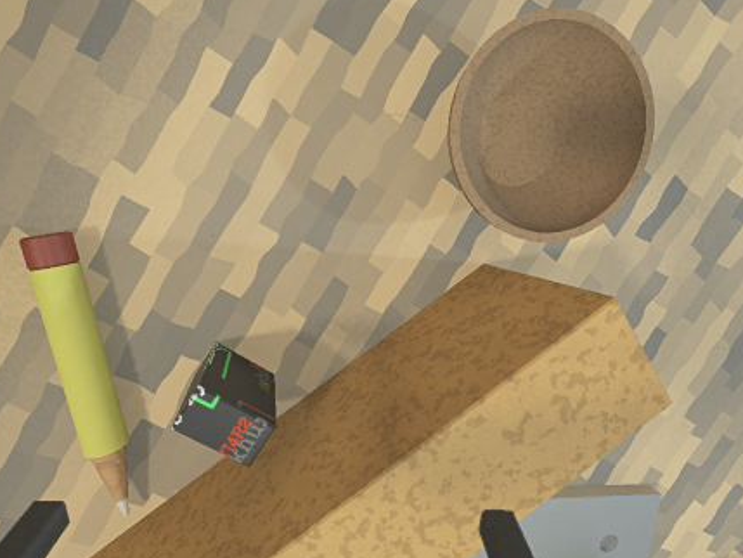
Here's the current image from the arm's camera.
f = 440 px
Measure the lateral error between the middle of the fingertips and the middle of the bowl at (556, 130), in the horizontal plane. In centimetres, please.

15.4

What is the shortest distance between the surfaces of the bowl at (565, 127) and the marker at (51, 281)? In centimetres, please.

15.7

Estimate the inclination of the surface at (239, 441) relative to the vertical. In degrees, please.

90

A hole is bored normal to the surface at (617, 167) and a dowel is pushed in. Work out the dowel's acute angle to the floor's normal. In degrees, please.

65

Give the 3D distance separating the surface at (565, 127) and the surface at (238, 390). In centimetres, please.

18.9

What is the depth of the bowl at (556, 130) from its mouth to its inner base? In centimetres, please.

3.0

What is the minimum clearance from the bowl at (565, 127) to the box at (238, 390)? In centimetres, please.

11.4

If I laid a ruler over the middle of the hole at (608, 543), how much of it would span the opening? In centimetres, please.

1.2

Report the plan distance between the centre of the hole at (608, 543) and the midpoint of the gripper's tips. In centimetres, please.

22.3

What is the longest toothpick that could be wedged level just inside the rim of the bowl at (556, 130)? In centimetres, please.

8.3

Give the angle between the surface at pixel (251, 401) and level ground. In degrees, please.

90

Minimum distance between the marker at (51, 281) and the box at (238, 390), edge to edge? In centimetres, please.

3.3

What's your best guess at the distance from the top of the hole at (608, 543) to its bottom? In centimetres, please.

0.3

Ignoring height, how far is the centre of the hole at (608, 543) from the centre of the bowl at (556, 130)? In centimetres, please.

23.1

